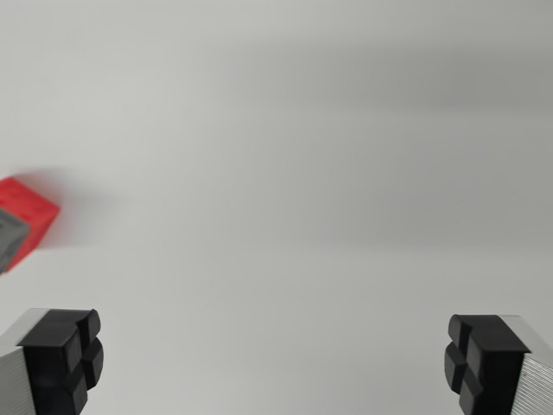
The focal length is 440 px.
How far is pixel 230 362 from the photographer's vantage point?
0.475 meters

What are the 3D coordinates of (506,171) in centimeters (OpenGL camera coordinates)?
(21.6, 3.6, -42.5)

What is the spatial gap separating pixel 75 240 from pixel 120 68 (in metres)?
0.170

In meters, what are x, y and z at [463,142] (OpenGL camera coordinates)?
(0.170, 0.063, -0.415)

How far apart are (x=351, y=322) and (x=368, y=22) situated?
295mm

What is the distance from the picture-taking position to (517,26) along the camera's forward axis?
1.270 ft

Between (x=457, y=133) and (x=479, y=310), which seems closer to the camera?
(x=457, y=133)

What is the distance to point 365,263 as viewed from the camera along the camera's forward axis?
1.468 feet

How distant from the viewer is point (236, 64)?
1.270ft

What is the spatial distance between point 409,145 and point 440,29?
0.337 ft

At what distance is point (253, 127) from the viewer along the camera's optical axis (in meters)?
0.403

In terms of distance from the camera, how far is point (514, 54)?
39.4 cm

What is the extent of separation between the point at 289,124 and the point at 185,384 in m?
0.303

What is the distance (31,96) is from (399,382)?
469 millimetres

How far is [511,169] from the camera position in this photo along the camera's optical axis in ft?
1.393

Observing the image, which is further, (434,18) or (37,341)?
(434,18)

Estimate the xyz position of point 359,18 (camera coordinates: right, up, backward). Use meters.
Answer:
(0.066, 0.164, -0.380)

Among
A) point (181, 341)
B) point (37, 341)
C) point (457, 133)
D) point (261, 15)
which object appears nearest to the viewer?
point (37, 341)

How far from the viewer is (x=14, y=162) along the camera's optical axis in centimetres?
40.4

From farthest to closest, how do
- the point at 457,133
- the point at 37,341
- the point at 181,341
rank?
the point at 181,341 > the point at 457,133 > the point at 37,341

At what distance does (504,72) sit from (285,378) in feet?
1.237

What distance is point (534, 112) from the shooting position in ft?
1.344

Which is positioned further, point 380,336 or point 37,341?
point 380,336
